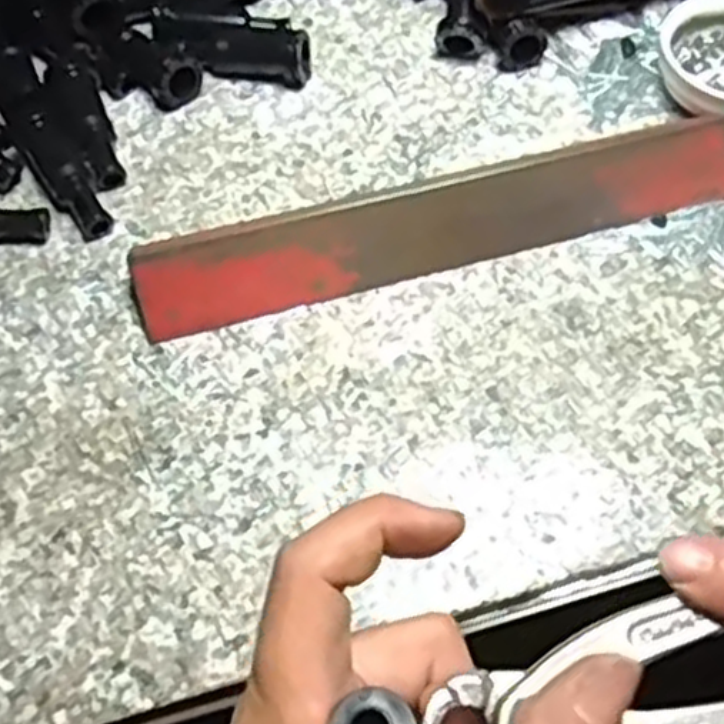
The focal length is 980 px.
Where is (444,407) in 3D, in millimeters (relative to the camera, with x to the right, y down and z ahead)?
(32, 17, 376)

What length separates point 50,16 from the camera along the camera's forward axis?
0.477 metres

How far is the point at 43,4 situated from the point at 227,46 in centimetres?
9.4

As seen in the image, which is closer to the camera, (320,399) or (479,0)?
(320,399)

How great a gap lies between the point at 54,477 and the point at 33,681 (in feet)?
0.235

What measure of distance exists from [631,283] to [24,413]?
0.809 feet

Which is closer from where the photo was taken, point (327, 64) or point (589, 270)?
point (589, 270)

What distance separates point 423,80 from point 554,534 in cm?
23.7

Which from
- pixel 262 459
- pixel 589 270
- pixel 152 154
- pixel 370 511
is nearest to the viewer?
pixel 370 511

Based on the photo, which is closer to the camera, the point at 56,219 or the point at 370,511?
the point at 370,511

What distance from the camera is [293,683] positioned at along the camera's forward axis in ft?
0.685

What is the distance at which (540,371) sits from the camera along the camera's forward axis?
15.05 inches

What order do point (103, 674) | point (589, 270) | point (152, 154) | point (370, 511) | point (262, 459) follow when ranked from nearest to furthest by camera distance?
point (370, 511) → point (103, 674) → point (262, 459) → point (589, 270) → point (152, 154)

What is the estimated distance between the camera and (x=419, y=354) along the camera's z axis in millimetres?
389

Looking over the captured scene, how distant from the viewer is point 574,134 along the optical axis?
448 mm

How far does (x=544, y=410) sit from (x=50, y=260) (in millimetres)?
215

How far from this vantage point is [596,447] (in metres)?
0.365

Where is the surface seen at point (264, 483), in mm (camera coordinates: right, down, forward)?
(-35, 44, 363)

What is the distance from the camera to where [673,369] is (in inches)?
15.02

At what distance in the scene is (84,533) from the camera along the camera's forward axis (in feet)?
1.170

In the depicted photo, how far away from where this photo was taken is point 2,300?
16.17 inches

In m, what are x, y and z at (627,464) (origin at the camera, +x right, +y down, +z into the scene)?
(0.098, 0.038, 0.361)

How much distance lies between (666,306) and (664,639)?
20.4 centimetres
